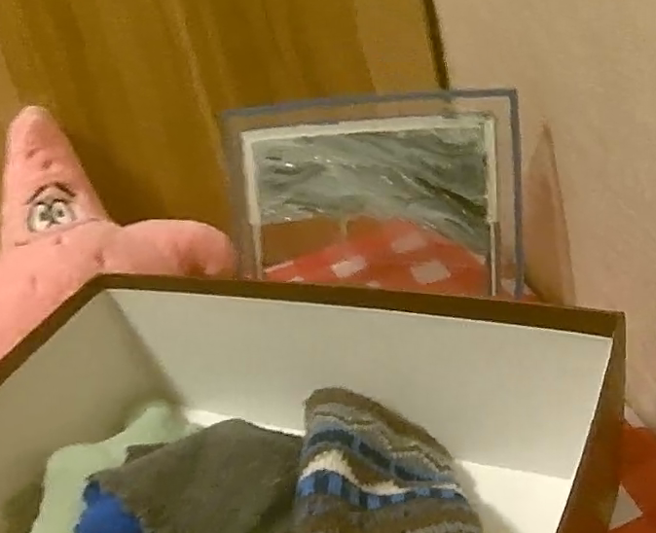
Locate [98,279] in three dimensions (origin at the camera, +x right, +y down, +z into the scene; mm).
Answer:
(-155, 6, 477)

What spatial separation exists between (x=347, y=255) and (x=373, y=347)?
163 millimetres

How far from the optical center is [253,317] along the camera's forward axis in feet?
1.404

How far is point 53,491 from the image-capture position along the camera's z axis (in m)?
0.405

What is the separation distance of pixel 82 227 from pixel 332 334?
23.0cm

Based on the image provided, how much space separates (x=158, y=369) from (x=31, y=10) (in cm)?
31.2

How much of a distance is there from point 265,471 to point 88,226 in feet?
0.840

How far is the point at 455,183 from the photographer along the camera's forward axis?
0.467 metres

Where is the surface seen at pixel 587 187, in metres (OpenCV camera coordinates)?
(0.158, -0.053, 0.428)

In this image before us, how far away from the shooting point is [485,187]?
1.505ft

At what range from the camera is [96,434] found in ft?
1.557

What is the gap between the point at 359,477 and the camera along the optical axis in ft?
1.117

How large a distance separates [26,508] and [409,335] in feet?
0.877

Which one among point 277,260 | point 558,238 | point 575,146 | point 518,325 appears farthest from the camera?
point 277,260

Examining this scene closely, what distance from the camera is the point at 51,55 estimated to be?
0.555m

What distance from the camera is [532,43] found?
44.1cm

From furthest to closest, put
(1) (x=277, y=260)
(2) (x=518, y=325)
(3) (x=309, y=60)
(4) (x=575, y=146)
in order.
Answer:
(3) (x=309, y=60)
(1) (x=277, y=260)
(4) (x=575, y=146)
(2) (x=518, y=325)

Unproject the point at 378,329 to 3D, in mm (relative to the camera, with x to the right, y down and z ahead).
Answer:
(27, 33, 385)

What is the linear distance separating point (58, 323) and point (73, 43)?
24.8 cm

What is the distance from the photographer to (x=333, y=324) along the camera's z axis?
39.9 cm

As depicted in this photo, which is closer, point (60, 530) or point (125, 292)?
point (60, 530)

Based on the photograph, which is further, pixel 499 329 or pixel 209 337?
pixel 209 337

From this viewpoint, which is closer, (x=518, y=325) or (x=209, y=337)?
(x=518, y=325)
